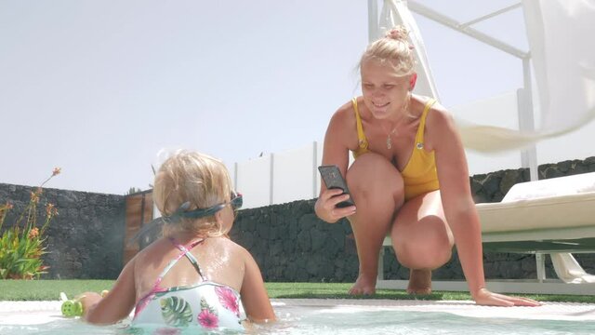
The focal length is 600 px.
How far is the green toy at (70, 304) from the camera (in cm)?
213.3
